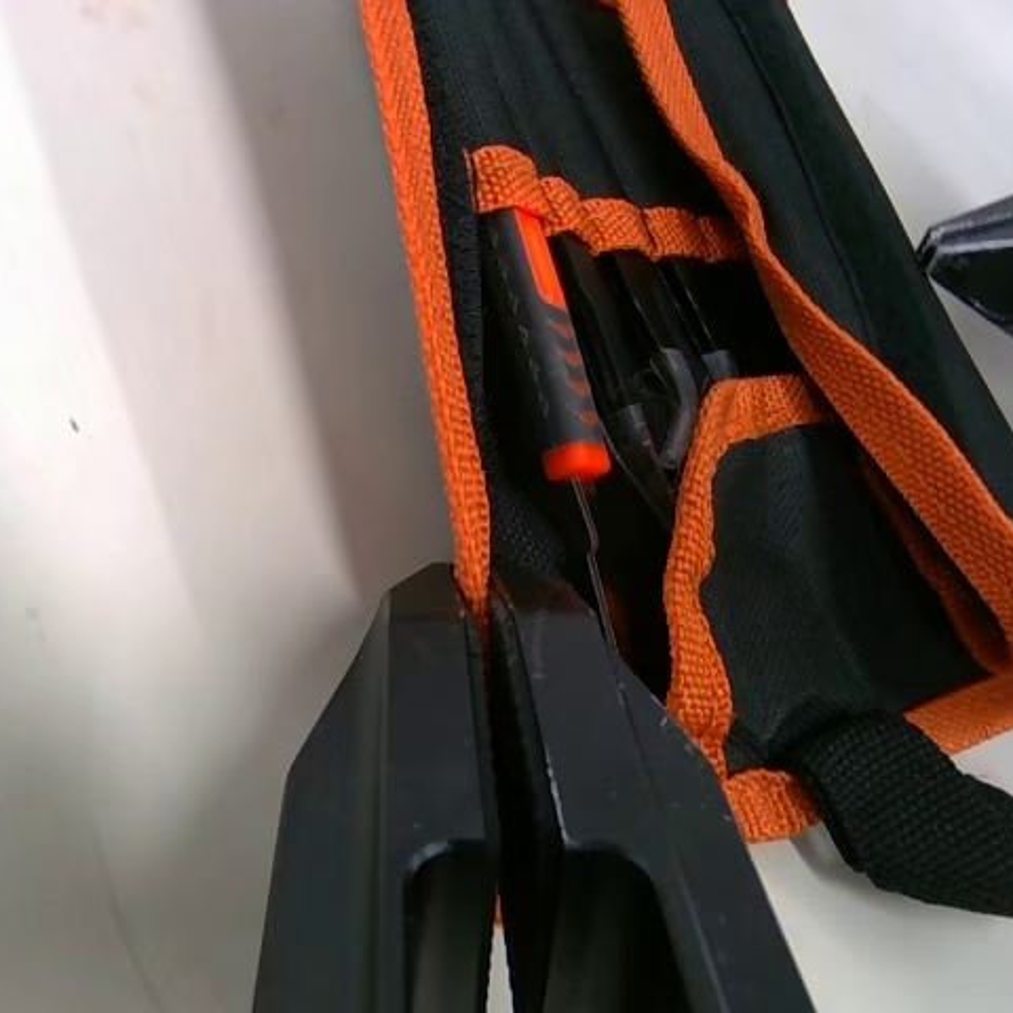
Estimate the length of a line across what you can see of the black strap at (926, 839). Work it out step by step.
Physical size: about 1.8 cm
Edge pixels: (894, 889), (968, 775)
Size in pixels = sqrt((968 - 894)^2 + (889 - 775)^2) = 136 px
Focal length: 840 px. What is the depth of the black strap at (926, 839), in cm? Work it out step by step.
Depth = focal length * physical size / size in pixels = 840 * 1.8 / 136 = 11.1 cm
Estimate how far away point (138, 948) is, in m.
0.08
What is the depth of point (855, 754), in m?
0.11
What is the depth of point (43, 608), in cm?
8.8
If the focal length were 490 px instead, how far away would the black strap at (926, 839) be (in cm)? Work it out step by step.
Depth = focal length * physical size / size in pixels = 490 * 1.8 / 136 = 6.5 cm
